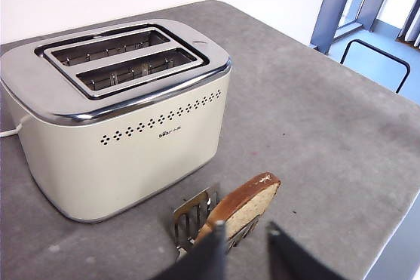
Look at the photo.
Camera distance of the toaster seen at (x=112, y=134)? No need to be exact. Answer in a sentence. The depth is 35 centimetres.
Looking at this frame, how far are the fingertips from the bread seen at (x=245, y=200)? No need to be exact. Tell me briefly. Approximately 20 centimetres.
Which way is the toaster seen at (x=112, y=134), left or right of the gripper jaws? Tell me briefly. Looks like left.
